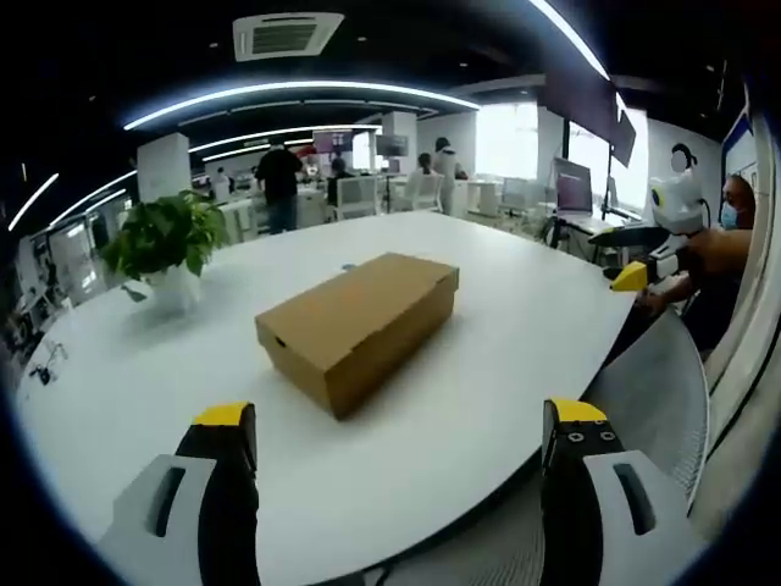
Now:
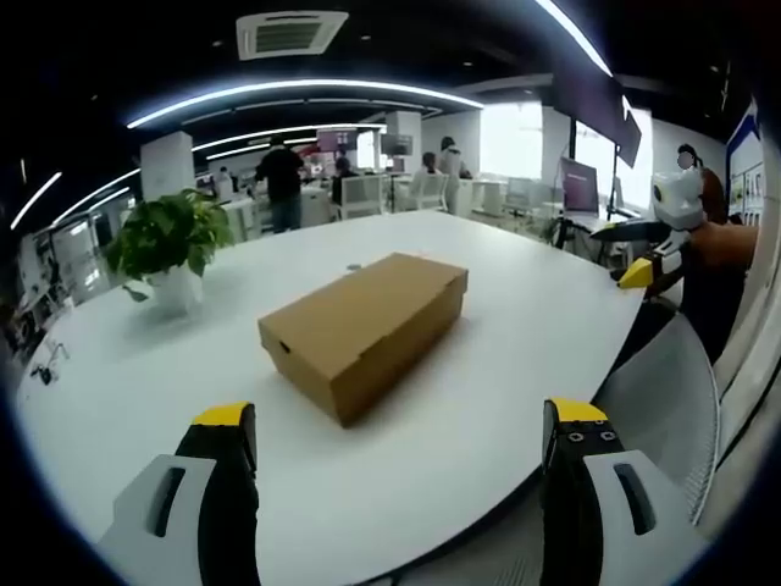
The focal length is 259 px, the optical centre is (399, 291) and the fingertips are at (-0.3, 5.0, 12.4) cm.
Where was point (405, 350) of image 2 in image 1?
[398, 345]
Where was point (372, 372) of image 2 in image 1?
[366, 366]
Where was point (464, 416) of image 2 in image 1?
[456, 411]
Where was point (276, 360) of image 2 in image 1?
[272, 356]
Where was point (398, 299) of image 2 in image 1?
[390, 296]
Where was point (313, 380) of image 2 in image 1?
[308, 373]
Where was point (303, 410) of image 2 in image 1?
[299, 406]
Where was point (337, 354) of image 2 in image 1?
[331, 348]
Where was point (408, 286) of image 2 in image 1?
[400, 284]
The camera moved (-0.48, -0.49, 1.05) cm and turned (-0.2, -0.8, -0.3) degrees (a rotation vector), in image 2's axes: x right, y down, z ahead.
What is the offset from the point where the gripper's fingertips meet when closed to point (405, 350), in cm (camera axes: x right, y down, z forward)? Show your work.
In image 1: (398, 345)
Lens distortion: small
Without the rotation = (398, 345) rotated by (0.2, 0.8, 0.3) degrees = (401, 344)
Disparity in y = 344 − 350 = -6 px, too small to triangulate
Depth by eye ≈ 32.5 cm
Right of the camera ≈ 0.8 cm
Down from the camera ≈ 7.7 cm
Offset = (right, down, depth) − fingertips = (0.8, 7.7, 32.5) − (-0.3, 5.0, 12.4) = (1.1, 2.7, 20.1) cm
Between the fingers? no
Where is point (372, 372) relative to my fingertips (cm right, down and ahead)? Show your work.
In image 1: (366, 366)
Lens distortion: small
Without the rotation = (366, 366) rotated by (0.2, 0.8, 0.3) degrees = (369, 365)
Disparity in y = 365 − 372 = -7 px, too small to triangulate
Depth by eye ≈ 27.6 cm
Right of the camera ≈ -3.0 cm
Down from the camera ≈ 9.1 cm
Offset = (right, down, depth) − fingertips = (-3.0, 9.1, 27.6) − (-0.3, 5.0, 12.4) = (-2.7, 4.1, 15.2) cm
Between the fingers? no
